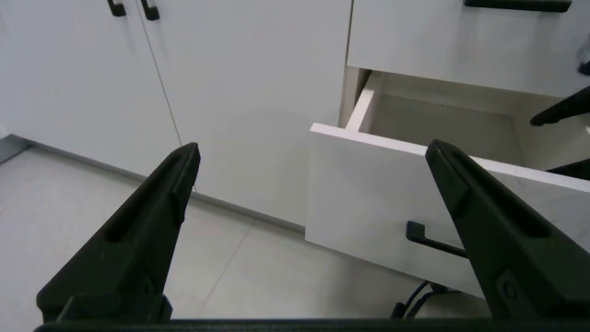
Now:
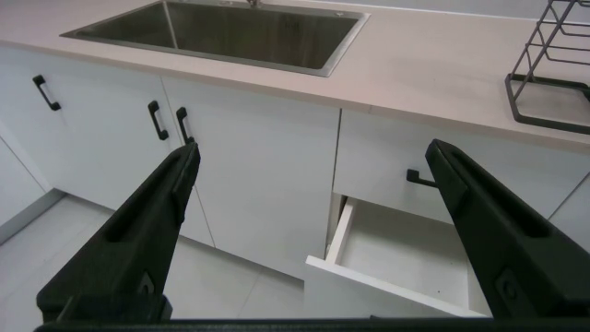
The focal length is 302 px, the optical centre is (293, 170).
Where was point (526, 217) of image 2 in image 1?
on the gripper
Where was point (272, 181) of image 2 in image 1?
[262, 63]
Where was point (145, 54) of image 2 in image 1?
out of view
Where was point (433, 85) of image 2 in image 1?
out of view
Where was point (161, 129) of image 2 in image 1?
[115, 2]
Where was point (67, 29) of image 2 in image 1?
out of view
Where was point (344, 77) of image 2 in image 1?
out of view
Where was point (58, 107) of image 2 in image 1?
out of view
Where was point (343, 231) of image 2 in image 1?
[361, 115]
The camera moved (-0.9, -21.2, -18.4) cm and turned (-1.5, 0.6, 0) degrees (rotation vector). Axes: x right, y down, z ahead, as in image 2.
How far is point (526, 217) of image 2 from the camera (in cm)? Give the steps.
Same point in image 1: it moves with the camera, so can't triangulate
Estimated depth ≈ 8.5 cm
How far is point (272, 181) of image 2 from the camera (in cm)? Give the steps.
Same point in image 1: (262, 63)
Lens distortion: small
Corrected for the turn = (262, 63) rotated by (1.5, -0.6, 0) degrees = (258, 54)
Disparity in y = 54 - 181 = -127 px
Pixels from centre = 54 - 170 = -116 px
Depth = (focal length × move down - pixels from centre × move ahead) / disparity = (302 × (-21.2) - (-116) × (-18.4)) / (-127) = (-6402.4 - 2134.4) / (-127) = -8536.8 / (-127) = 67.2 cm
